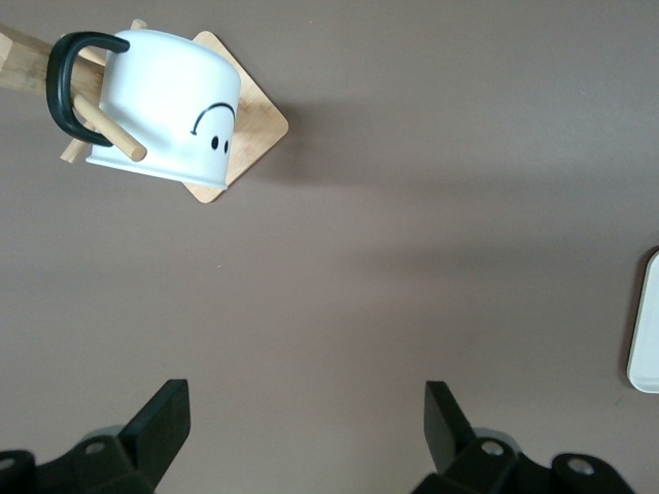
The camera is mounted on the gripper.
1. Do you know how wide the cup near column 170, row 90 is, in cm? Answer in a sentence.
Width-wise, the cup near column 170, row 90 comes in at 11.6 centimeters.
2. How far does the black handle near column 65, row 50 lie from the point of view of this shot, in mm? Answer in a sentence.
The black handle near column 65, row 50 lies at roughly 219 millimeters from the camera.
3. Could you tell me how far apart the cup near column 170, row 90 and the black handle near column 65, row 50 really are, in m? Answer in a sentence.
A straight line from the cup near column 170, row 90 to the black handle near column 65, row 50 would be 0.057 meters long.
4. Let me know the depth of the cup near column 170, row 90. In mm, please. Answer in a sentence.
The cup near column 170, row 90 has a depth from the camera of 256 millimeters.
